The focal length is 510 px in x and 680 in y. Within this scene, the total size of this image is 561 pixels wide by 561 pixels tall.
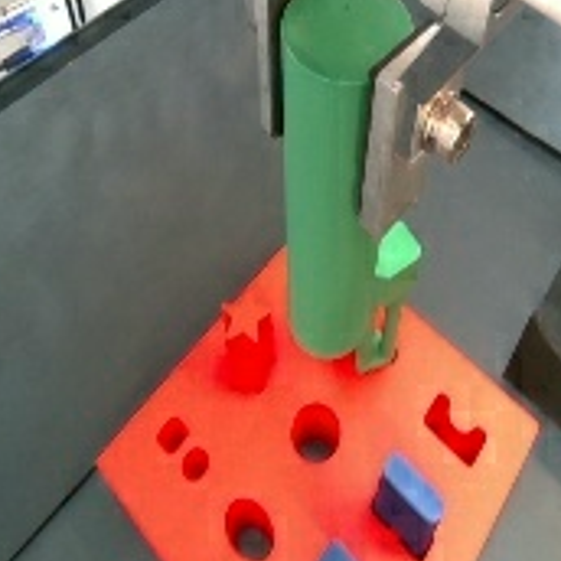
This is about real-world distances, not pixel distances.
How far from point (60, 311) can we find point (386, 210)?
0.332 metres

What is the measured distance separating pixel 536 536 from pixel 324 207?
13.25 inches

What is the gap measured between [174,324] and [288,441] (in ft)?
0.452

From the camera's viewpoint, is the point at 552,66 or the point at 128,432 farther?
the point at 552,66

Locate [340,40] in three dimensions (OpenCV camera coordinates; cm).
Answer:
(1.6, -4.6, 12.9)

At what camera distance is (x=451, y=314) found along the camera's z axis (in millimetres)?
475

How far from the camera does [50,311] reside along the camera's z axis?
1.304ft

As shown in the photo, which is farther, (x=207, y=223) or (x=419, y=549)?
(x=207, y=223)

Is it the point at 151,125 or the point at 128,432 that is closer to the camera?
the point at 128,432

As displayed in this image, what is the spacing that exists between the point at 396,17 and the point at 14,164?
0.335 m

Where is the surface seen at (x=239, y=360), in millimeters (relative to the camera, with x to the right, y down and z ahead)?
(-29, 43, 375)

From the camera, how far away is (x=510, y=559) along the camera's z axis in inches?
14.83

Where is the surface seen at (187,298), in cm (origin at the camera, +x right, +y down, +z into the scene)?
(-8.1, 1.2, 45.6)

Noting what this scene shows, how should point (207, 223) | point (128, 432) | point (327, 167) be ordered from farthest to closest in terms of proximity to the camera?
1. point (207, 223)
2. point (128, 432)
3. point (327, 167)

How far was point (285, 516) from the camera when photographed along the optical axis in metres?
0.350

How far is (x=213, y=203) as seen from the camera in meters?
0.466

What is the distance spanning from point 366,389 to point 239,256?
0.160m

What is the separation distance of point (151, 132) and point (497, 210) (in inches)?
13.94

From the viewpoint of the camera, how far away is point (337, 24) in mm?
132

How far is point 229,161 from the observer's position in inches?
18.62

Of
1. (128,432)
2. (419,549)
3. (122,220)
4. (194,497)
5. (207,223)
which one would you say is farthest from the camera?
(207,223)

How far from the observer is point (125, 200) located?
42.6 cm

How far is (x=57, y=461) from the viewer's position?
1.324 ft
